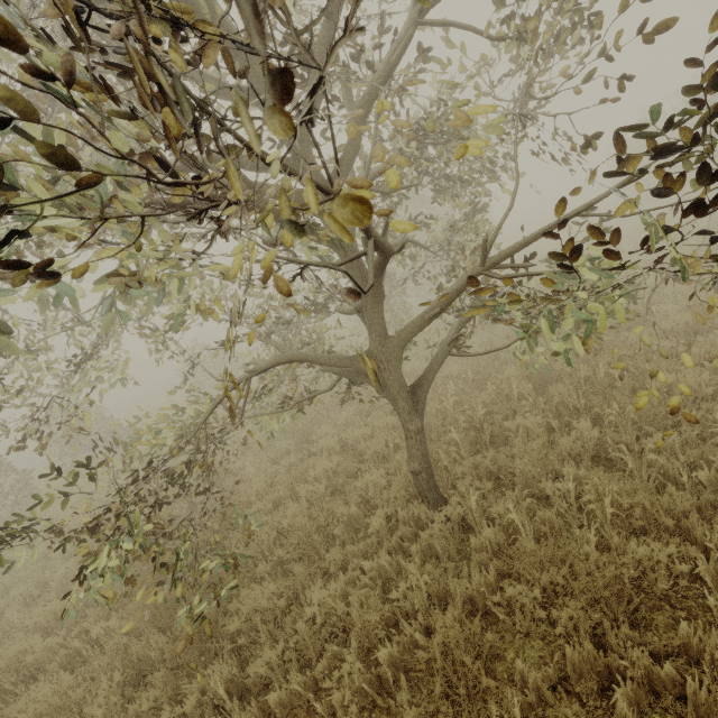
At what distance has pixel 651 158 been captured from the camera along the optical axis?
1680mm

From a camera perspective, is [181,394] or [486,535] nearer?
[486,535]

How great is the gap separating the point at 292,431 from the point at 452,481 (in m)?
4.62

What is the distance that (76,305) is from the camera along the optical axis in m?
2.05

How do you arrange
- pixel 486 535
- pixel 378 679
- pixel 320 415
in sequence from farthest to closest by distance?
1. pixel 320 415
2. pixel 486 535
3. pixel 378 679

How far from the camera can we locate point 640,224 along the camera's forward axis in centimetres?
1505

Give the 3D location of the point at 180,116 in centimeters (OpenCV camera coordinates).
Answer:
(-41, -56, 82)

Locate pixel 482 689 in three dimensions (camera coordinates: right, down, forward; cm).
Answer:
(103, 273, 297)

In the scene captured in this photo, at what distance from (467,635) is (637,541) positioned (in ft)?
6.28

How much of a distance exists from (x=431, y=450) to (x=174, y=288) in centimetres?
468

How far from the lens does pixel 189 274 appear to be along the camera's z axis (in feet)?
4.23

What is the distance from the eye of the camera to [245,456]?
31.2 ft

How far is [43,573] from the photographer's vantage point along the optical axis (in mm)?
7559

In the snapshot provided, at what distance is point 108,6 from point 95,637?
22.8ft

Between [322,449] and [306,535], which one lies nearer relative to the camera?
[306,535]

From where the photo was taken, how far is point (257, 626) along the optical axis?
4.02m

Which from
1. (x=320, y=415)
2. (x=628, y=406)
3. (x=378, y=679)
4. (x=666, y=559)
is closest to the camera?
(x=666, y=559)

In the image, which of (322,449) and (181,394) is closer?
(322,449)

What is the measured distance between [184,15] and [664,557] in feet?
14.9

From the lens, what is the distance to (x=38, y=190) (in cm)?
145

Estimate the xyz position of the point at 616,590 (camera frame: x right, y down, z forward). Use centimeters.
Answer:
(208, 187, 290)

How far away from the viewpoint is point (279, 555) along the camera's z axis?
511 cm

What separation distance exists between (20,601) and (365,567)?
23.2 feet
